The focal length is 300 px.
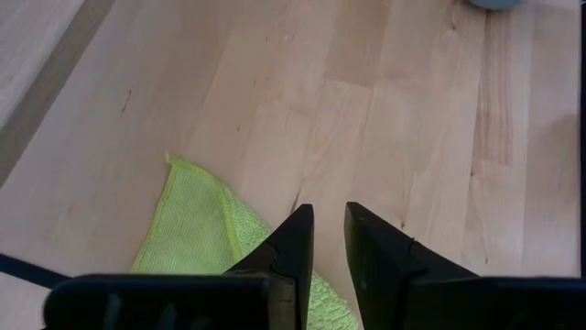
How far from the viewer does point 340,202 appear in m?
0.238

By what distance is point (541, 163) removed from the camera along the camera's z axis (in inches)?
9.92

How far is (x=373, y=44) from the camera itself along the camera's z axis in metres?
0.278

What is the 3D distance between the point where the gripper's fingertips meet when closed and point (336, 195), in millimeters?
131

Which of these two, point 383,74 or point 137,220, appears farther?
point 383,74

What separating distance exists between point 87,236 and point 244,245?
124mm

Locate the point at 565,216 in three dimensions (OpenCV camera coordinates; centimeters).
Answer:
(22.1, 4.0, 24.1)

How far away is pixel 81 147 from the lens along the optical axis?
243 mm

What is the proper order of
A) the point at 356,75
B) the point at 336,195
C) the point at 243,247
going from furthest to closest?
the point at 356,75 > the point at 336,195 > the point at 243,247

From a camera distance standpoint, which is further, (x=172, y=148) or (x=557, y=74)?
(x=557, y=74)

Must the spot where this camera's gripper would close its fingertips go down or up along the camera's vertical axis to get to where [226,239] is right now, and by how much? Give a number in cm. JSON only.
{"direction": "down", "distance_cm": 3.5}

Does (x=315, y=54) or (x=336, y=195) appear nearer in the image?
(x=336, y=195)

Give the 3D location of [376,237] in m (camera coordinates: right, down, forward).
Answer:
(0.021, 0.018, 0.076)

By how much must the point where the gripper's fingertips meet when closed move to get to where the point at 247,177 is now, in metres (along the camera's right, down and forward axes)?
(-0.049, -0.011, 0.131)

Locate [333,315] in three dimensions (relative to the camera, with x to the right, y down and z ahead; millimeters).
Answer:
(25, 95, 190)

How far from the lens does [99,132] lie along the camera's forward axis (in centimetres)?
24.7

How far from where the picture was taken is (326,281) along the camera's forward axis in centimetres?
20.0

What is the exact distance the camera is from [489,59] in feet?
0.913

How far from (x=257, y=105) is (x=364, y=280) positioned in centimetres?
21.0

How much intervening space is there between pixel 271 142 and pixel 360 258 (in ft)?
0.607

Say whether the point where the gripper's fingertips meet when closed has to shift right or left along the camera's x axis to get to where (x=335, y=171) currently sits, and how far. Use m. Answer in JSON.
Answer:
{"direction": "right", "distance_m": 0.023}

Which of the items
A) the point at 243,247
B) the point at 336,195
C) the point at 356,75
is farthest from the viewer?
the point at 356,75

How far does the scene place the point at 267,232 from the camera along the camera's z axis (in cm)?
22.0

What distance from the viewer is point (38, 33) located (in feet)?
0.889

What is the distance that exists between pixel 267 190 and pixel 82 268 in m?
0.149

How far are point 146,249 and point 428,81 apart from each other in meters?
0.277

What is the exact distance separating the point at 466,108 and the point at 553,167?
0.286 feet
